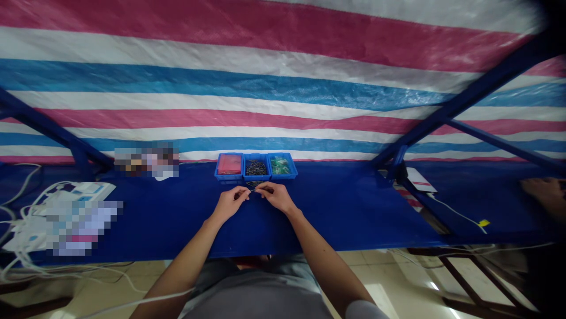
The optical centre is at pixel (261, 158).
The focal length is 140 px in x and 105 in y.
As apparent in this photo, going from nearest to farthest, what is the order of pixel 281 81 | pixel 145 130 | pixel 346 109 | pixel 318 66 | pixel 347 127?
pixel 318 66
pixel 281 81
pixel 346 109
pixel 145 130
pixel 347 127

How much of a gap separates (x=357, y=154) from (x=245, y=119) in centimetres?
51.2

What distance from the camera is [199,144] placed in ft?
1.727

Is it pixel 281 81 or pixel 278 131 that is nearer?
pixel 281 81

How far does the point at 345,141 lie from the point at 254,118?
0.381 meters

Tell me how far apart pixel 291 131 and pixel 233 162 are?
0.888 ft

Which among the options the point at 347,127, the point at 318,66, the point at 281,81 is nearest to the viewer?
the point at 318,66

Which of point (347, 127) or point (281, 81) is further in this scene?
point (347, 127)

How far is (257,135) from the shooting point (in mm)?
531

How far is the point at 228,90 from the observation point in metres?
0.380

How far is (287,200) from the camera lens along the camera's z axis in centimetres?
40.1

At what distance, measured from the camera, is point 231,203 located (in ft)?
1.279

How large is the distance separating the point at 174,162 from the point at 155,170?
0.062 meters

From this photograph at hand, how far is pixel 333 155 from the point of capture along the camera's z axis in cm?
61.4

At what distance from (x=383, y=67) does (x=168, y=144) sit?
657mm

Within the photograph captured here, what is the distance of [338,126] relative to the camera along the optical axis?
497 mm

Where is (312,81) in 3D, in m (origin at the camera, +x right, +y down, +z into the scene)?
(0.130, -0.264, 0.355)

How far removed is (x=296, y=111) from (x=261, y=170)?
0.976 feet

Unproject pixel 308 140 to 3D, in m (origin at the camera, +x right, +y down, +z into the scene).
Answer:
(0.186, -0.096, 0.553)

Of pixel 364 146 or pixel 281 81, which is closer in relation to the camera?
pixel 281 81

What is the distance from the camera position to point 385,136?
20.14 inches

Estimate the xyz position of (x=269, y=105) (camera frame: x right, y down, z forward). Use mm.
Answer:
(22, -212, 411)

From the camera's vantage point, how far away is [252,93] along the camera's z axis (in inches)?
15.10
